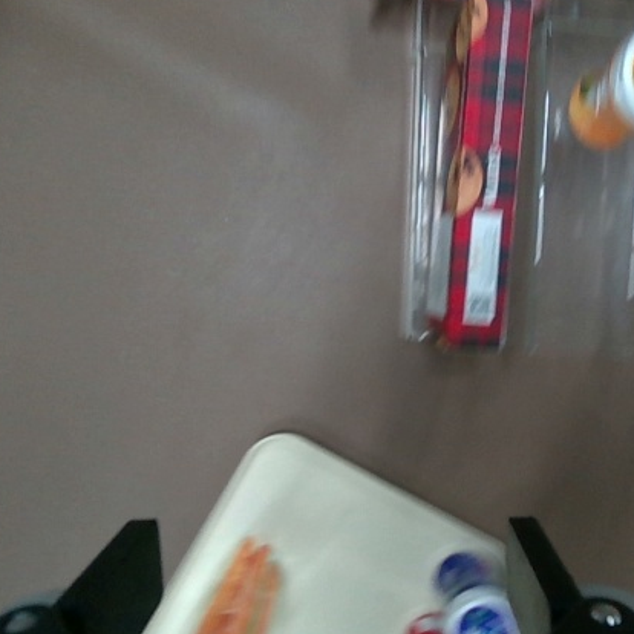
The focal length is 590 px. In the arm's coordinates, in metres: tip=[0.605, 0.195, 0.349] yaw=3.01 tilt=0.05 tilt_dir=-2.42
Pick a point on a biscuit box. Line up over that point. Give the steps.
Biscuit box: pixel (489, 48)
Spot straight below the gripper: (353, 346)
Gap right in the picture ≈ 0.095 m
Gap up in the picture ≈ 0.208 m
Picture right, in the arm's axes = (cos(yaw), sin(yaw)) = (cos(3.01), sin(3.01)) = (-0.991, 0.131)
Picture up, in the arm's axes = (-sin(yaw), cos(yaw)) = (-0.131, -0.991)
Move = gap right · picture right + gap up · picture up = 0.095 · (-0.991, 0.131) + 0.208 · (-0.131, -0.991) = (-0.121, -0.194) m
New position = tip + move = (0.605, 0.195) + (-0.121, -0.194) = (0.484, 0.001) m
Length of the move = √((-0.121)² + (-0.194)²) = 0.229 m
Lined up before moving (within 0.02 m)? 0.229 ≥ 0.02, so no
